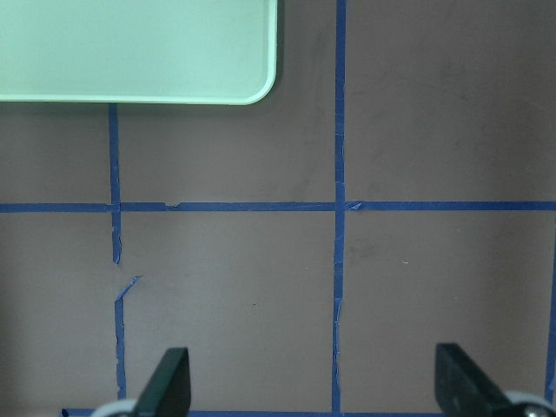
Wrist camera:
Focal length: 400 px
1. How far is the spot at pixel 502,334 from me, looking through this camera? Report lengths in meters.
0.444 m or so.
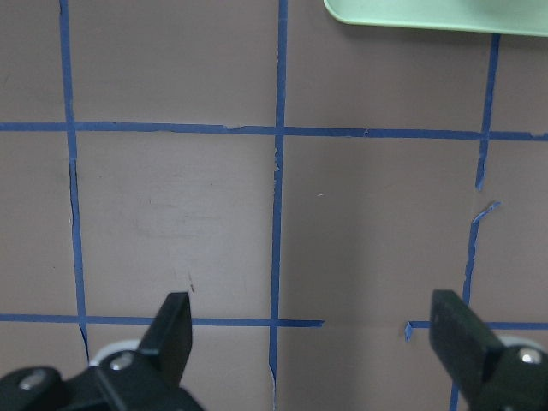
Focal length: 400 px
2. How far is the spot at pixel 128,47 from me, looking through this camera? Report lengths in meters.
0.439 m or so.
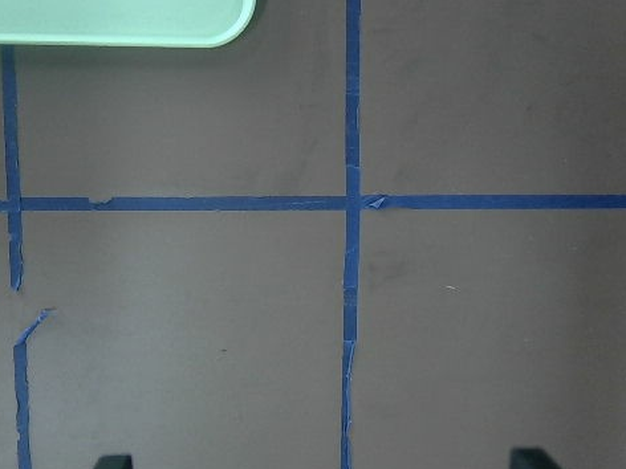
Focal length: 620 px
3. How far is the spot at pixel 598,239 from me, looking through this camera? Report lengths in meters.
0.456 m or so.
